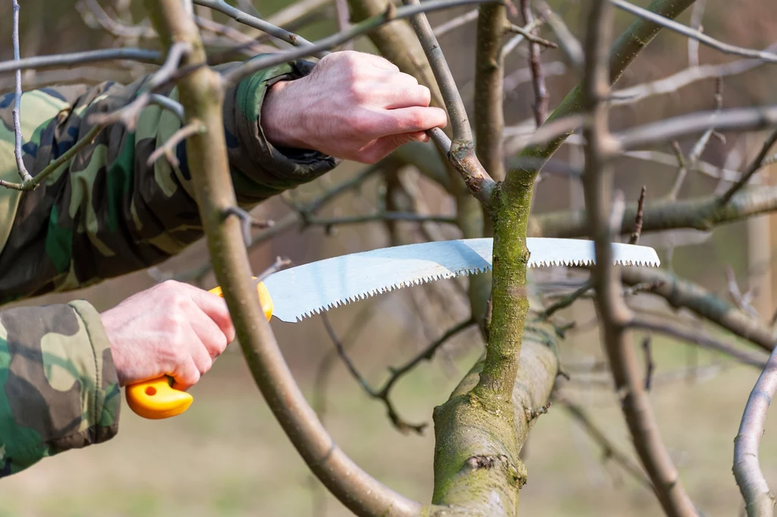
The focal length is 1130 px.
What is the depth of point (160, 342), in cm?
93.3
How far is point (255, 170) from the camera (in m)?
1.121
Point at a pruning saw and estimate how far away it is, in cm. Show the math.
Position in the image: (379, 280)
Edges: (130, 389), (650, 249)
Size in the image = √((650 − 130)² + (389 − 249)²) = 539 px
Actual size ≈ 49.1 cm
Distance = focal length × actual size / size in the image = 1130 × 49.1 / 539 = 102.9 cm
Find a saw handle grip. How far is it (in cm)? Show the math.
Position in the image: (163, 389)
Edges: (139, 415), (267, 291)
Size in the image = √((267 − 139)² + (415 − 291)²) = 178 px
Actual size ≈ 14.8 cm
Distance = focal length × actual size / size in the image = 1130 × 14.8 / 178 = 94.0 cm
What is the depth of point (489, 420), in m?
0.886
